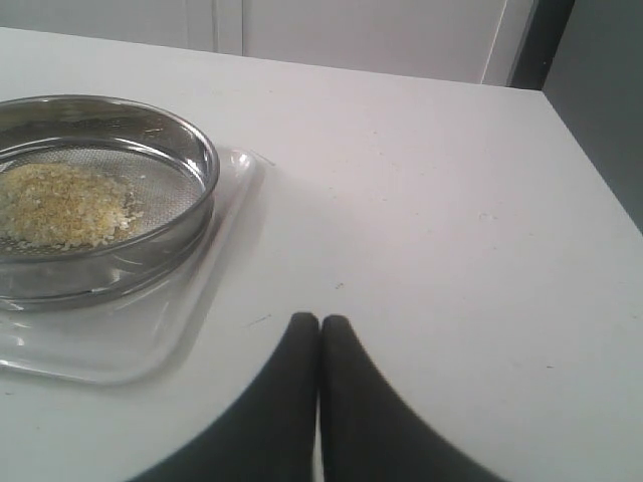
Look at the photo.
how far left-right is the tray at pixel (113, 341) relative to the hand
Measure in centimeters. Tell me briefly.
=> 12.0 cm left, more or less.
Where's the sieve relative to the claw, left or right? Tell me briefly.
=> left
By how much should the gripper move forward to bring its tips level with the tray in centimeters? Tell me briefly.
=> About 15.1 cm.
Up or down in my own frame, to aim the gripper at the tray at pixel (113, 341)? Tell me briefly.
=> Shift down.
